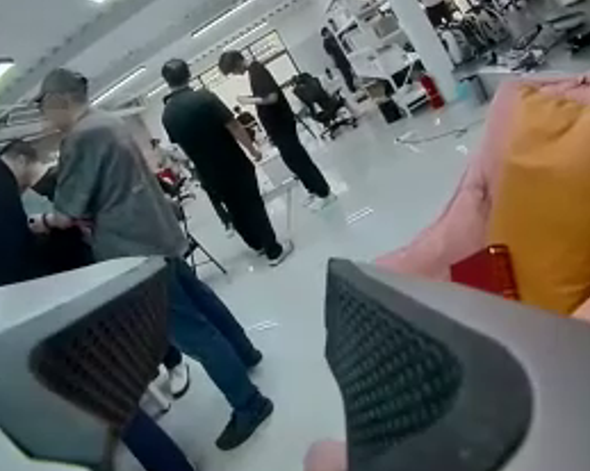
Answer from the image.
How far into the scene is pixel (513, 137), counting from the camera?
0.743 m.

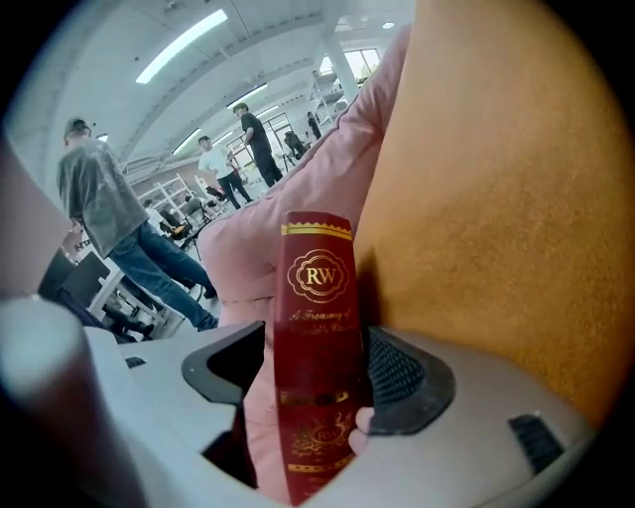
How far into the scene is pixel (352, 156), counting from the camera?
0.179 m.

